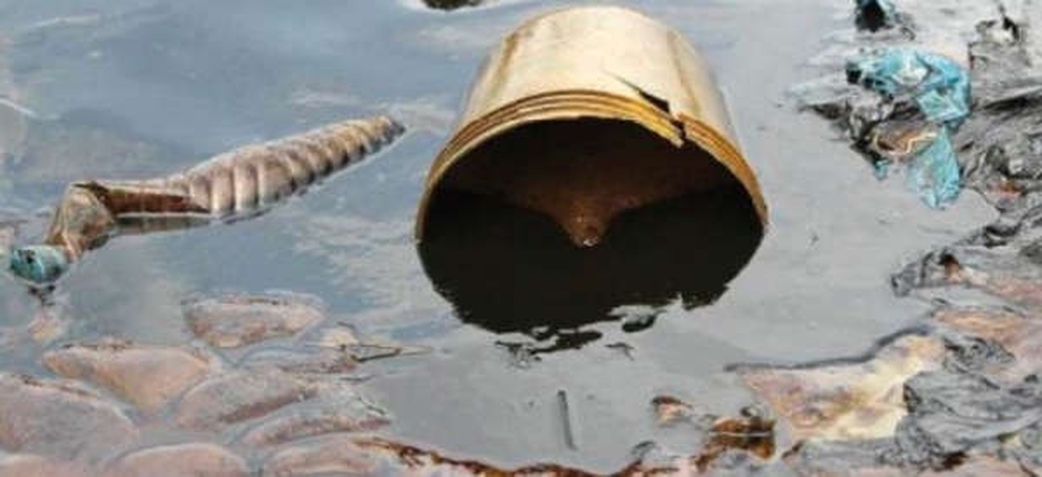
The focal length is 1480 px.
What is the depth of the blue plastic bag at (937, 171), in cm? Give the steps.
Edge pixels: (941, 126), (940, 207)
Physical size ≈ 27.5 cm
Apparent size = sqrt((941 - 940)^2 + (207 - 126)^2) = 81 px
Distance from the camera = focal length * physical size / apparent size = 1480 * 27.5 / 81 = 502.5 cm
